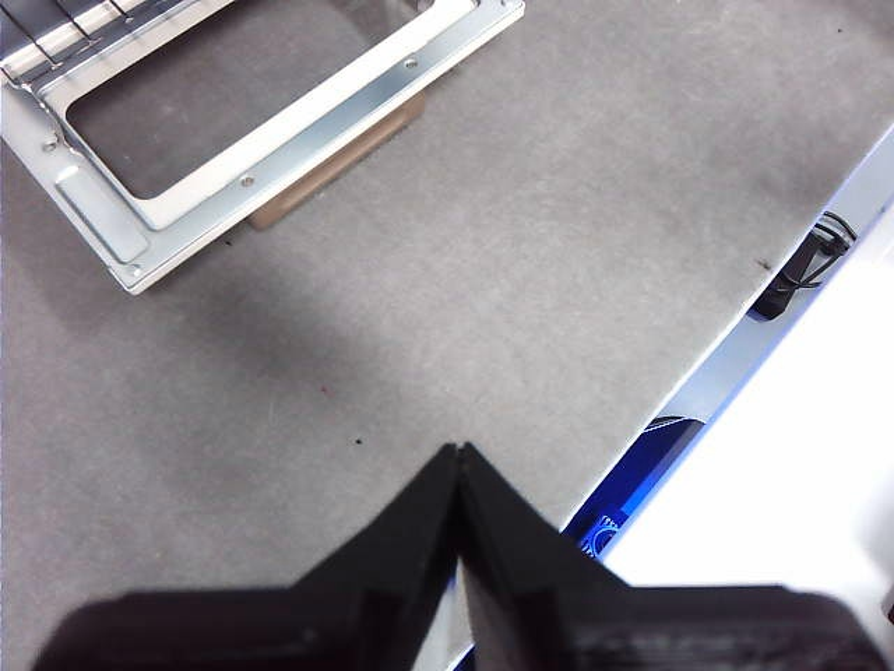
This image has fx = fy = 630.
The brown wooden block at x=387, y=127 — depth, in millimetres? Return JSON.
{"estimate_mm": 412}

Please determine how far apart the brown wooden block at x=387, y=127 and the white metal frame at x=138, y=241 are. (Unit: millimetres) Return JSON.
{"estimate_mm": 167}

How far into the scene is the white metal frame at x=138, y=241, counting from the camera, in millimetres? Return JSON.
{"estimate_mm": 336}

